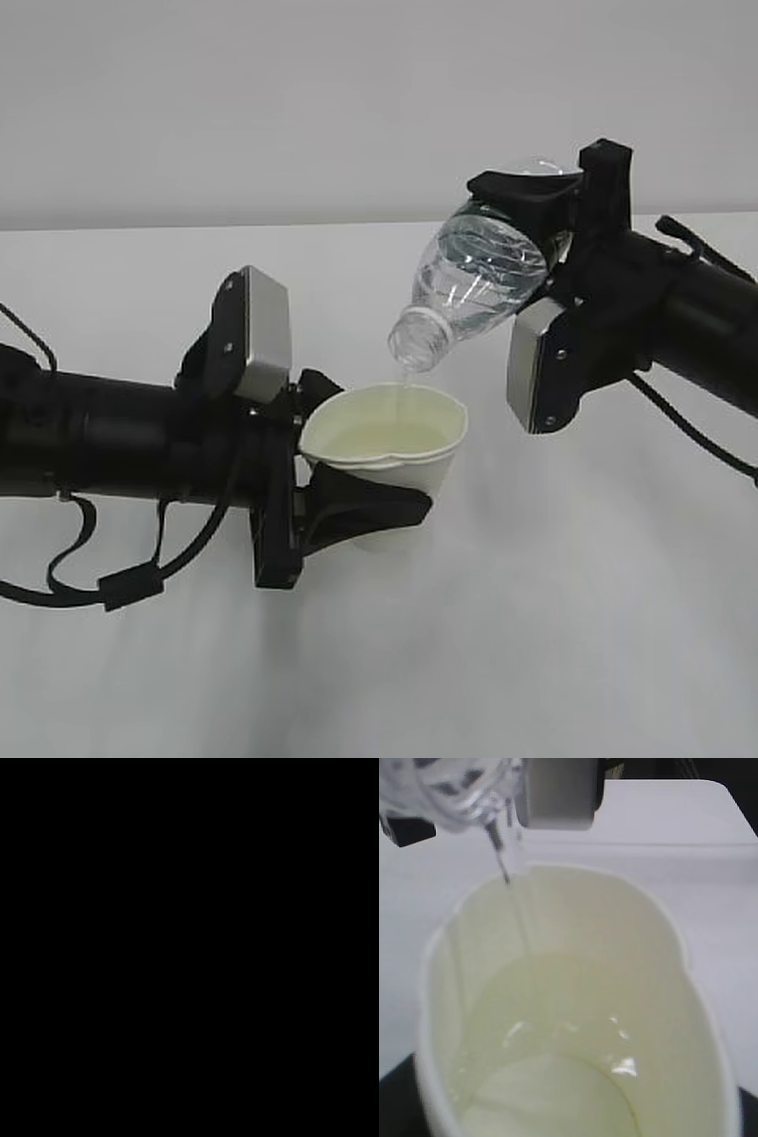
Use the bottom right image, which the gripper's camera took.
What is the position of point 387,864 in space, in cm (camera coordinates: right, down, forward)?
(-17.7, -8.1, 39.8)

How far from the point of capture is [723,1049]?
236 mm

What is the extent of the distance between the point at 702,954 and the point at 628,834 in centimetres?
18.9

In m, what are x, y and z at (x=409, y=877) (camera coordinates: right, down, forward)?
(-0.149, -0.066, 0.381)

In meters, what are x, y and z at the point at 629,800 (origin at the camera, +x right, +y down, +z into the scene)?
(0.073, -0.177, 0.507)

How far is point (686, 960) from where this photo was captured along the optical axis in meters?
0.29

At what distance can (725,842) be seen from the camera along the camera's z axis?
16.74 inches

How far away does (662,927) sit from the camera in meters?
0.31

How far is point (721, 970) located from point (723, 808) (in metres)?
0.27

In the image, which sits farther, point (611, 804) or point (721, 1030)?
point (611, 804)

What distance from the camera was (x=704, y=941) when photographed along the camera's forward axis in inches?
12.34

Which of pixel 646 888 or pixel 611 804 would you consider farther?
pixel 611 804

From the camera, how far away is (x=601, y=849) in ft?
1.38

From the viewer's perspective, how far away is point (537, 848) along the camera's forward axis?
0.42 m

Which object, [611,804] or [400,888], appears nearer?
[400,888]

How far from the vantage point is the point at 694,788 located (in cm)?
53.1

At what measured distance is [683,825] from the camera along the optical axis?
45.5cm

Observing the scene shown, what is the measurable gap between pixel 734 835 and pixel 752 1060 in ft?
0.89

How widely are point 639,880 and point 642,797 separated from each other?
18.7 centimetres

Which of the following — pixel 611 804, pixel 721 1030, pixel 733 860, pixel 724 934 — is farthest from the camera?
pixel 611 804

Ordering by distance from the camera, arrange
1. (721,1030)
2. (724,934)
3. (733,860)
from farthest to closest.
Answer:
(733,860) → (724,934) → (721,1030)

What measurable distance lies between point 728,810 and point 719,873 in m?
0.14

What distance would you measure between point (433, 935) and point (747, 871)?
27.9cm
